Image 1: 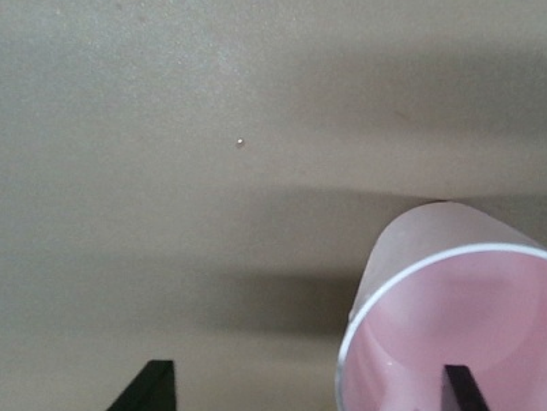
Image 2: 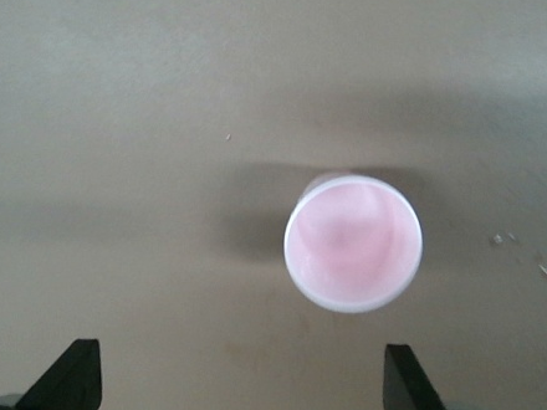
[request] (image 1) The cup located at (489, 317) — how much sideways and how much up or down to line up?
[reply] 0.071 m to the right, then 0.010 m up
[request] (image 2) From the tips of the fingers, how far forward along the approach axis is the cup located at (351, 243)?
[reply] 0.186 m
